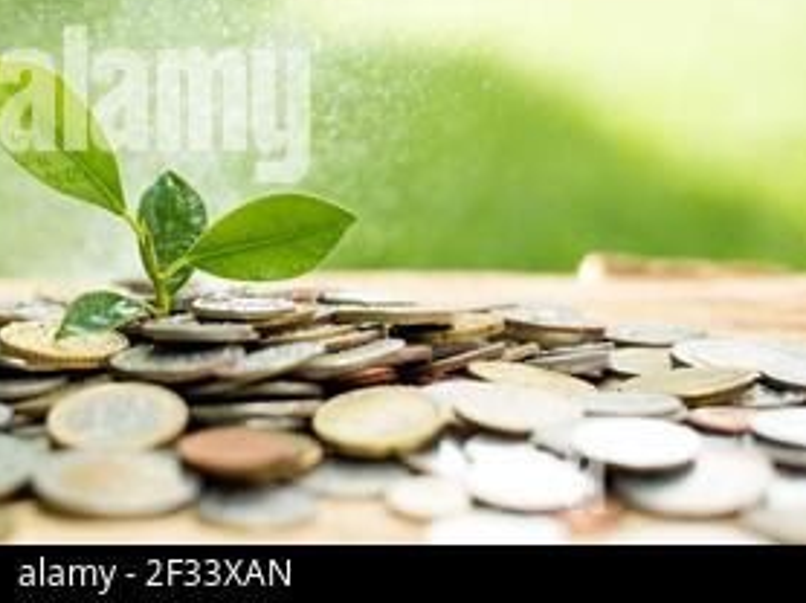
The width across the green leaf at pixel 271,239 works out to 0.014 metres.
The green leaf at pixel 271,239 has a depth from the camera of 0.400 metres.
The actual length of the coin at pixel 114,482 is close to 0.024 metres.
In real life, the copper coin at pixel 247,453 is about 0.021 metres long.
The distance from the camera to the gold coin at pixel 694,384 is 0.398 metres.
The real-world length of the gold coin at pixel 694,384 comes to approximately 0.022 metres.
